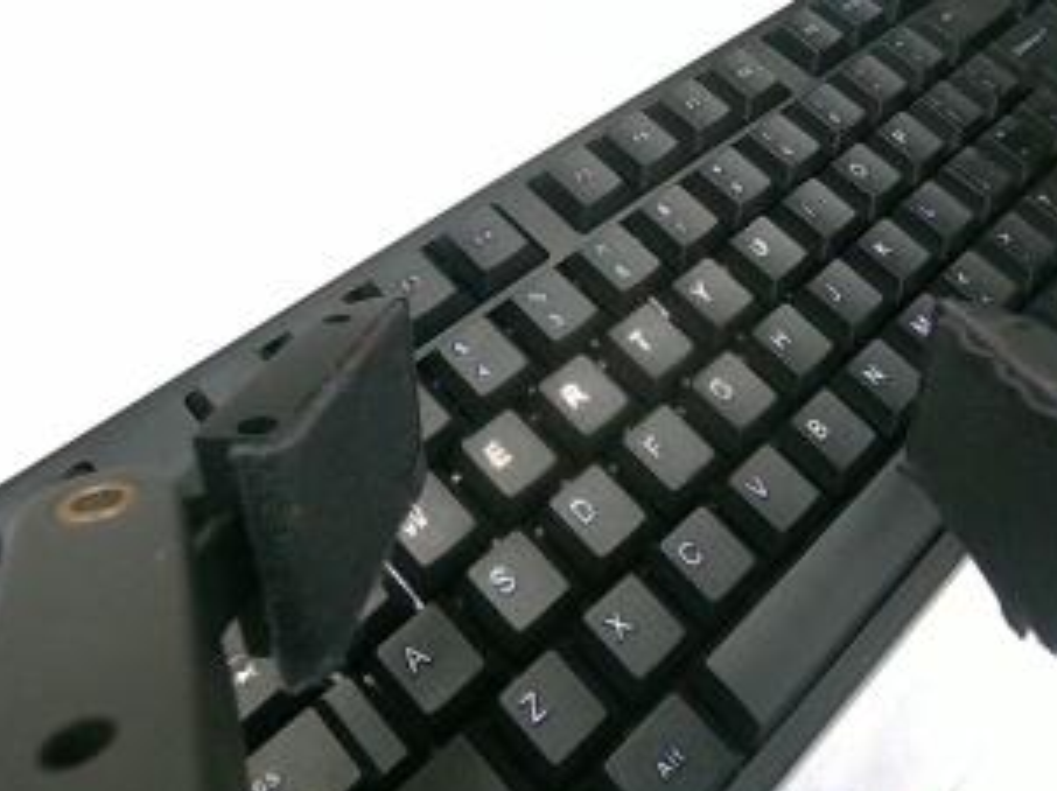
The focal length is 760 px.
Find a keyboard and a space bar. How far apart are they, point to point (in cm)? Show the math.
Keyboard: at (673, 558), depth ~ 13.6 cm
Space bar: at (768, 663), depth ~ 13.2 cm
Offset in the image plane ~ 2.4 cm
Depth offset = 13.6 - 13.2 = 0.4 cm
Total distance = sqrt(offset in the image plane**2 + depth offset**2) = sqrt(2.4**2 + 0.4**2) = 2.4 cm
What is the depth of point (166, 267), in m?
0.173
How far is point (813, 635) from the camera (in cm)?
13.5
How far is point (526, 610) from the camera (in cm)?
12.9
